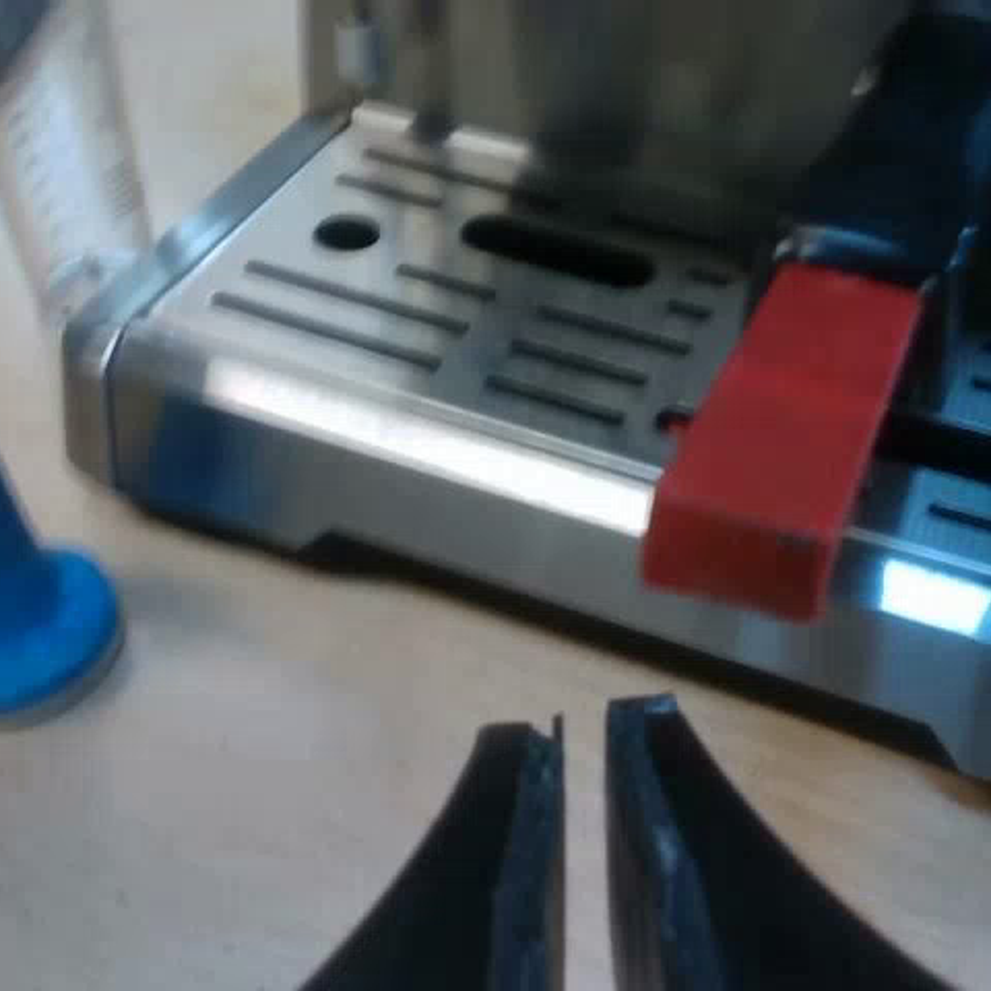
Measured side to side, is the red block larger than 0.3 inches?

Yep.

